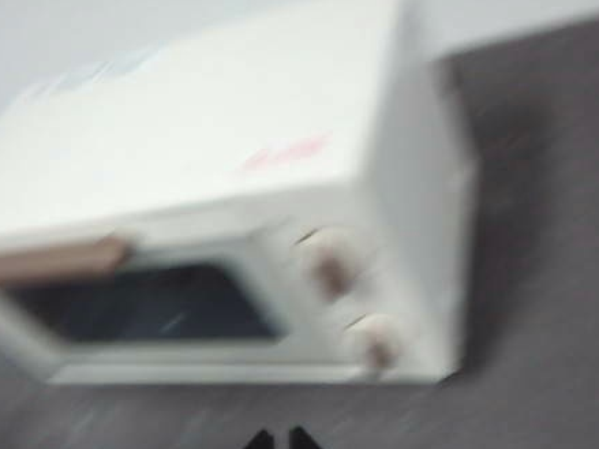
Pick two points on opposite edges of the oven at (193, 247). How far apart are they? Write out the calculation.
Real size ≈ 26.1 cm
Edges: (135, 60), (236, 383)
Apparent size = √((236 - 135)² + (383 - 60)²) = 338 px
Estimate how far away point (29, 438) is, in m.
0.562
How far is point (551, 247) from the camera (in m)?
0.460
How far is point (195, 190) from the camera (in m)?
0.316
